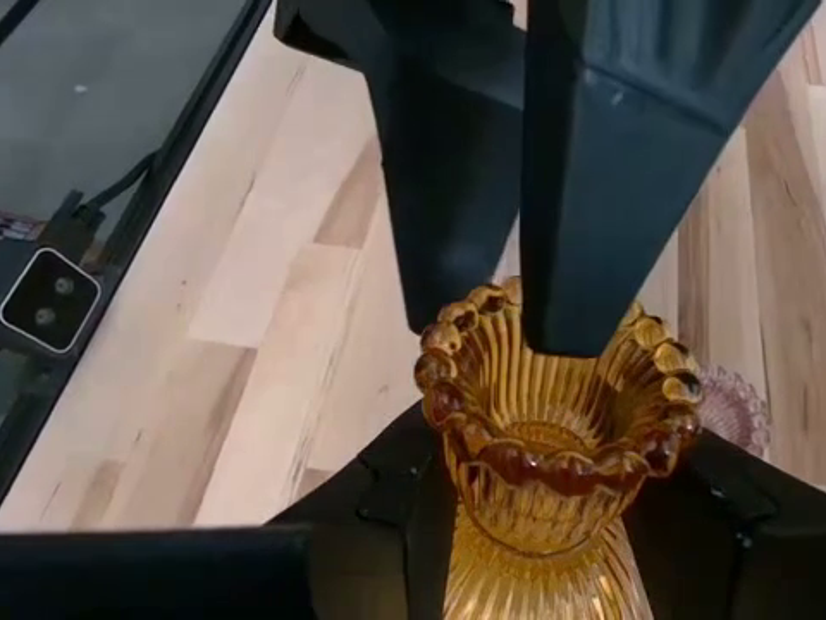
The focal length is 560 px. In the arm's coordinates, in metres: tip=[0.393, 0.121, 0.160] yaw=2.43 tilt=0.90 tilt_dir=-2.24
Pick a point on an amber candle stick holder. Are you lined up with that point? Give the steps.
Amber candle stick holder: at (560, 427)
Spot straight below the gripper: (542, 410)
Gap right in the image ≈ 0.003 m
Gap up in the image ≈ -0.007 m
Image right, in the arm's axes = (cos(yaw), sin(yaw)) = (cos(2.43), sin(2.43)) = (-0.757, 0.653)
Image up, in the arm's axes = (-sin(yaw), cos(yaw)) = (-0.653, -0.757)
Move = gap right × image right + gap up × image up = 0.003 × (-0.757, 0.653) + (-0.007) × (-0.653, -0.757) = (0.002, 0.007) m
Target = tip + move = (0.393, 0.121) + (0.002, 0.007) = (0.395, 0.128) m
Distance to move = √(0.002² + 0.007²) = 0.007 m
Lined up (within 0.02 m)? 0.007 < 0.02, so yes
